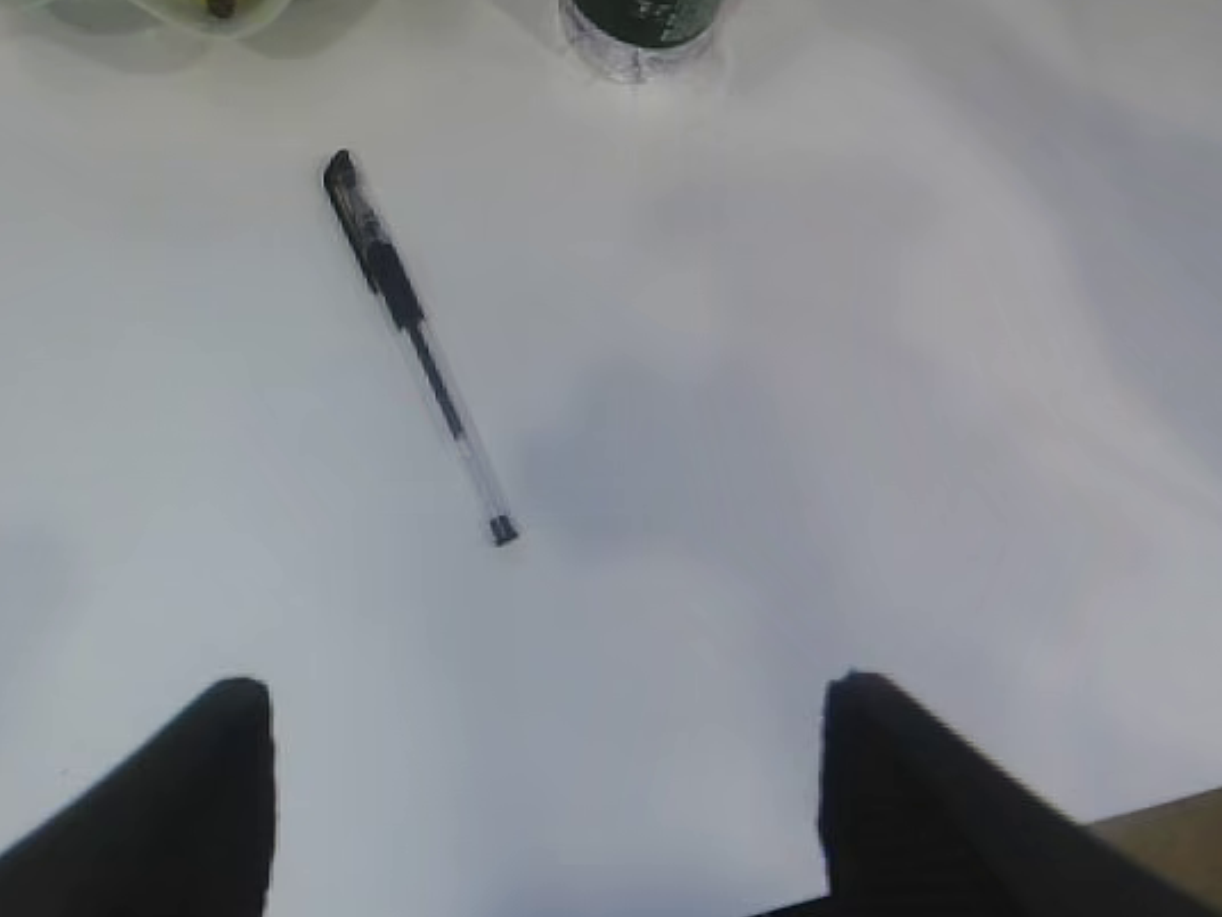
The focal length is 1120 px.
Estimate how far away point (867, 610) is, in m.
0.389
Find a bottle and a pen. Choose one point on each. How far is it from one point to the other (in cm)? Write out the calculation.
Bottle: pixel (637, 7), depth ≈ 38.3 cm
Pen: pixel (363, 229), depth ≈ 39.2 cm
Gap in the image plane ≈ 12.0 cm
Depth gap = 39.2 - 38.3 = 0.9 cm
Straight-line distance = sqrt(gap in the image plane^2 + depth gap^2) = sqrt(12.0^2 + 0.9^2) = 12.0 cm
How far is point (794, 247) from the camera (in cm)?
42.1
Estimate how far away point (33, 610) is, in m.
0.349
